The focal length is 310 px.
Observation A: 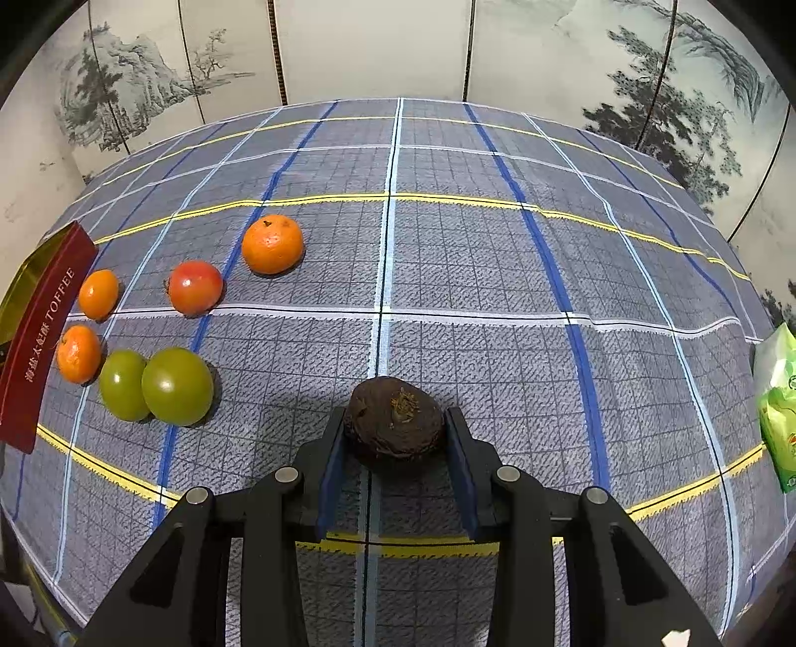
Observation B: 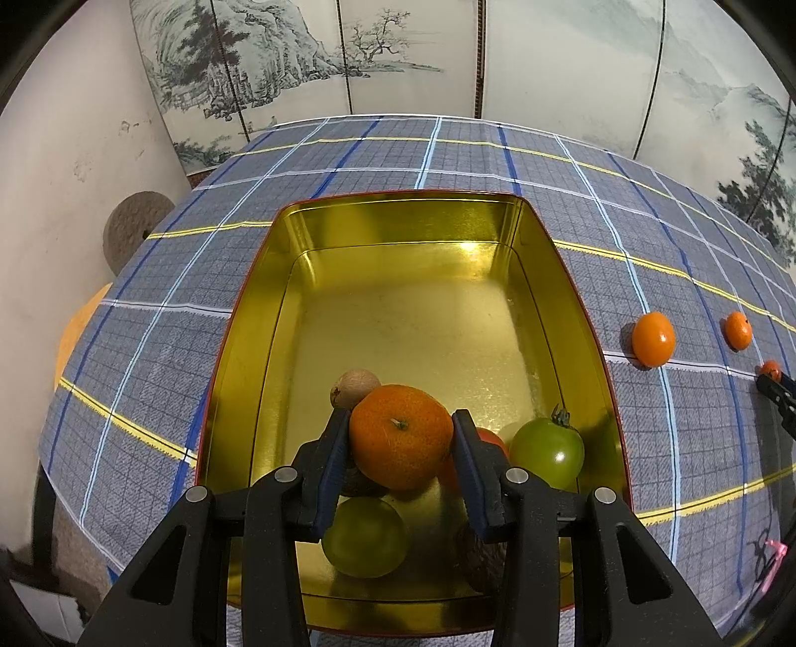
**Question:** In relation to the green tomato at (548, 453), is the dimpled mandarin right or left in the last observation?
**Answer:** left

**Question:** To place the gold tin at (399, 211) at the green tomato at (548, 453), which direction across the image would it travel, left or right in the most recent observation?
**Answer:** right

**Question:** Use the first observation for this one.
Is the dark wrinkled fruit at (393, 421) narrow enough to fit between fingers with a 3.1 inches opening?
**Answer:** yes

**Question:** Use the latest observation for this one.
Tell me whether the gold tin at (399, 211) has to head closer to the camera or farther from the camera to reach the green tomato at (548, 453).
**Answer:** closer

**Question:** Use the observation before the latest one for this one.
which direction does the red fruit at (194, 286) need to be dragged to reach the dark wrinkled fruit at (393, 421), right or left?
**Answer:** right

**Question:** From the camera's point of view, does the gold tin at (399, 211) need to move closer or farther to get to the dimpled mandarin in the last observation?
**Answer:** closer

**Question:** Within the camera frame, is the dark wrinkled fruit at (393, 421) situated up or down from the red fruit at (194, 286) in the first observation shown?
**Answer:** down

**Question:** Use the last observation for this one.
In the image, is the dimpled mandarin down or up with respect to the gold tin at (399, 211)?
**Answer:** down

